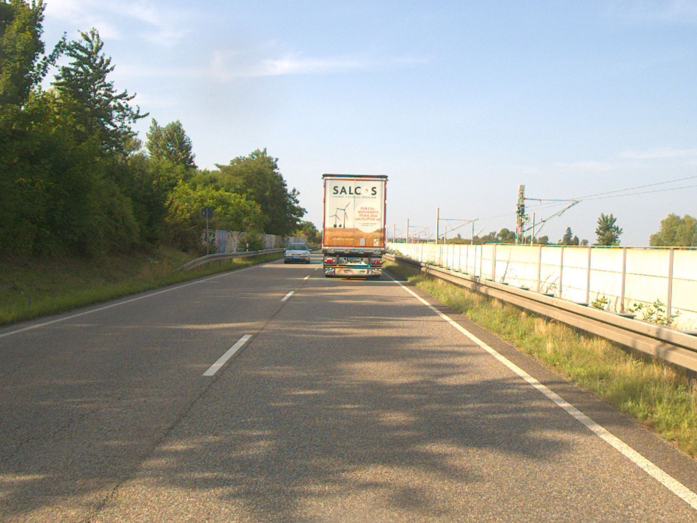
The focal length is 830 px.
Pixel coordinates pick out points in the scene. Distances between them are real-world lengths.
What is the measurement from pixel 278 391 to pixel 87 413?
2007 millimetres

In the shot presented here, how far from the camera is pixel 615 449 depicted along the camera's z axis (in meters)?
6.33

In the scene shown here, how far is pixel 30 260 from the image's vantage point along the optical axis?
2761 cm

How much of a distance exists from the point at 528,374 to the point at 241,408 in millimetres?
3743

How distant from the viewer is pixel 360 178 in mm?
32398

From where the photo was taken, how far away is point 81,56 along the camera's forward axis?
1554 inches

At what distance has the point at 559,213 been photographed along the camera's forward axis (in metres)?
56.9

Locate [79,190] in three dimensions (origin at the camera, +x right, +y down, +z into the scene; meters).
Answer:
(-9.30, -2.36, 28.97)

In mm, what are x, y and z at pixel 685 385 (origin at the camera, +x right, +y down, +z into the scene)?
(3395, 1190, 8294)

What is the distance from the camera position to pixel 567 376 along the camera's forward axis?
9.69 m

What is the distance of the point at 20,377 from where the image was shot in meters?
9.30

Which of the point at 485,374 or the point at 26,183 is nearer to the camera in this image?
the point at 485,374

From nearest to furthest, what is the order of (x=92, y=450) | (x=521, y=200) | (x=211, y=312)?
(x=92, y=450)
(x=211, y=312)
(x=521, y=200)

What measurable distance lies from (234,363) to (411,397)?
2887mm

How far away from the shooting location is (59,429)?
6.81 m

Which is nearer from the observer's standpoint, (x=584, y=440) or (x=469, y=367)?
(x=584, y=440)

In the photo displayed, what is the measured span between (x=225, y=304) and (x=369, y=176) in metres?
13.6

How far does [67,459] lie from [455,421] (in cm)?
325

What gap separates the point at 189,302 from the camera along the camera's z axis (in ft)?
67.4

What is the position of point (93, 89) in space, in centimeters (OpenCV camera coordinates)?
(-1218, -782, 3977)

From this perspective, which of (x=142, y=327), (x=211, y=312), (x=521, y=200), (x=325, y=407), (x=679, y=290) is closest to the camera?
(x=325, y=407)

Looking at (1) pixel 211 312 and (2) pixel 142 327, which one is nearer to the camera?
(2) pixel 142 327

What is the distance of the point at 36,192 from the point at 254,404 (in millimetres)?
22415
